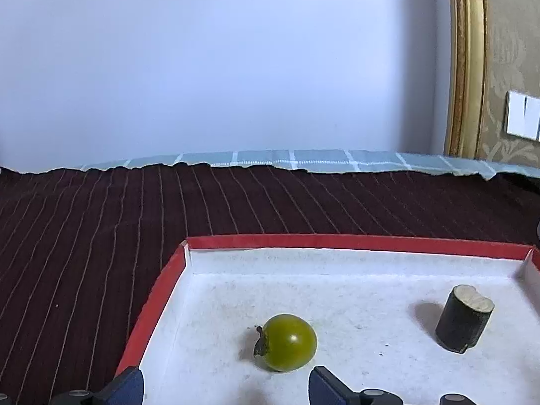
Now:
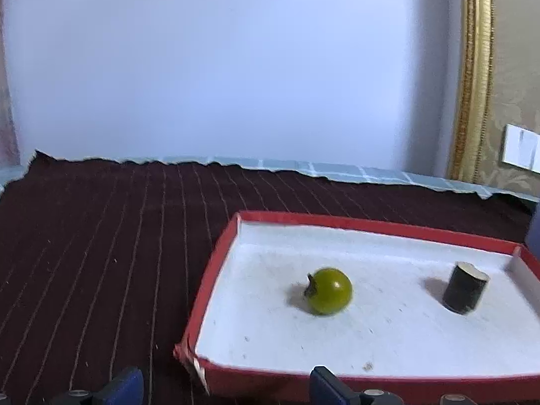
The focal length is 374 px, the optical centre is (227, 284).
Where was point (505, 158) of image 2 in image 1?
[509, 129]
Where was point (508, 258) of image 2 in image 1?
[518, 264]
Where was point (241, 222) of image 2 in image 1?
[189, 251]
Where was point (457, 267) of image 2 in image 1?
[454, 296]
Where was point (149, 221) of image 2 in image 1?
[100, 249]
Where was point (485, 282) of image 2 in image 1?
[488, 314]
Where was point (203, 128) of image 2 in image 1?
[178, 118]
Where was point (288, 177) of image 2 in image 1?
[262, 173]
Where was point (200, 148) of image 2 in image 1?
[178, 140]
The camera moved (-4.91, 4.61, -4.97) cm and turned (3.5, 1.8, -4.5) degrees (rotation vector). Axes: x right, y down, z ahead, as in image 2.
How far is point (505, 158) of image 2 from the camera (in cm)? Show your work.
Match in image 1: (509, 129)
Lens distortion: too large to triangulate
Estimated depth ≈ 61.9 cm
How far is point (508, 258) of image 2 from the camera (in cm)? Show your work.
Match in image 1: (518, 264)
Lens distortion: too large to triangulate
Estimated depth ≈ 31.6 cm
